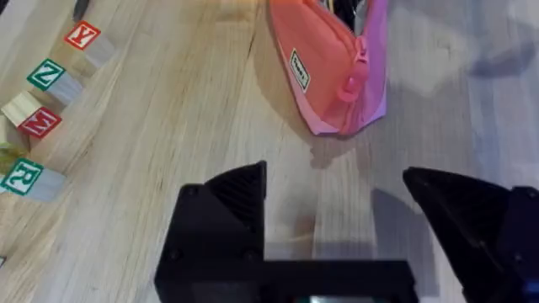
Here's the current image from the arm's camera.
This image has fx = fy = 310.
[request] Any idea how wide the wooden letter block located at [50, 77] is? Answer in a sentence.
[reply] The wooden letter block located at [50, 77] measures 28 mm across.
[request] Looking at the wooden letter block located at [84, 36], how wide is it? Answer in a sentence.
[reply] The span of the wooden letter block located at [84, 36] from edge to edge is 27 mm.
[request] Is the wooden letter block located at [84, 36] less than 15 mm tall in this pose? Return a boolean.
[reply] false
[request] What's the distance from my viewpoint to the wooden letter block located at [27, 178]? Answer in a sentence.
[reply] From where the picture was taken, the wooden letter block located at [27, 178] is about 266 mm away.
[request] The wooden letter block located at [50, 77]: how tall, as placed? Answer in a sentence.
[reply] The wooden letter block located at [50, 77] stands 30 mm high.
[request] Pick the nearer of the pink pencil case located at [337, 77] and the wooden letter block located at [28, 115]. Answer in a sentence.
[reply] In this photo, of the pink pencil case located at [337, 77] and the wooden letter block located at [28, 115], the one closer to the camera is the pink pencil case.
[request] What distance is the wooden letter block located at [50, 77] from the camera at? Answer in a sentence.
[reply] The wooden letter block located at [50, 77] sits 303 mm from the camera.
